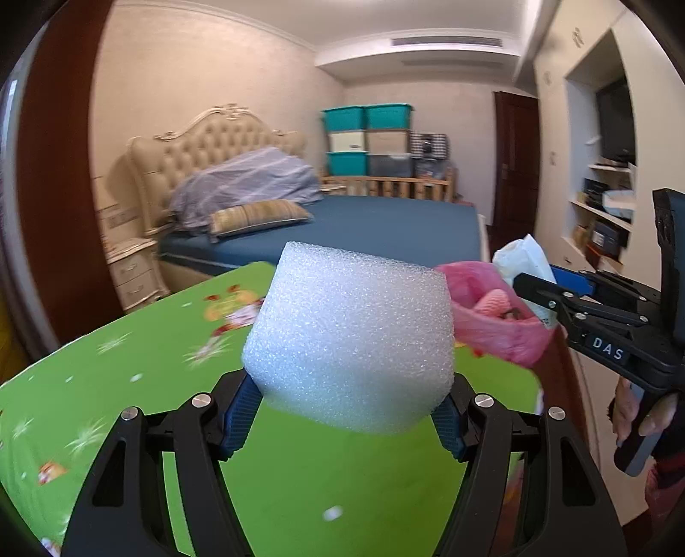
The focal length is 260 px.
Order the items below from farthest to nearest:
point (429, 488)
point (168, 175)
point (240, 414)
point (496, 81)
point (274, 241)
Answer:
1. point (496, 81)
2. point (168, 175)
3. point (274, 241)
4. point (429, 488)
5. point (240, 414)

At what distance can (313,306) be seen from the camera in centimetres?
8.8

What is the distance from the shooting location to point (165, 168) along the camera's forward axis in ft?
4.828

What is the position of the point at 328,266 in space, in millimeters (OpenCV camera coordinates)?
(-6, -6, 99)

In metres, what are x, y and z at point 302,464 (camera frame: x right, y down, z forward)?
(-0.035, 0.151, 0.182)

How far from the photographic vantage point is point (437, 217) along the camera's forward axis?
5.042 feet

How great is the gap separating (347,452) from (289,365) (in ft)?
0.540

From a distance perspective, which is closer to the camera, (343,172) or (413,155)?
(413,155)

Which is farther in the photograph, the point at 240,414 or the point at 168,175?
the point at 168,175

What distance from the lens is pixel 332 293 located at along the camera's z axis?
0.091m

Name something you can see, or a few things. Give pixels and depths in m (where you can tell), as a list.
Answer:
- green table (127, 385): 0.237 m
- bin (492, 318)
- white foam block (350, 338): 0.081 m

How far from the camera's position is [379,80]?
3284 mm

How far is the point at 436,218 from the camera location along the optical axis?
1.512 meters

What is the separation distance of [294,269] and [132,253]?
5.529 ft

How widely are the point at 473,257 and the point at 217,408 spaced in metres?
1.049

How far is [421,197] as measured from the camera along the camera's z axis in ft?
9.813

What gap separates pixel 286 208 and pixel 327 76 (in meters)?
3.171

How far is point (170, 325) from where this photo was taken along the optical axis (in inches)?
14.32
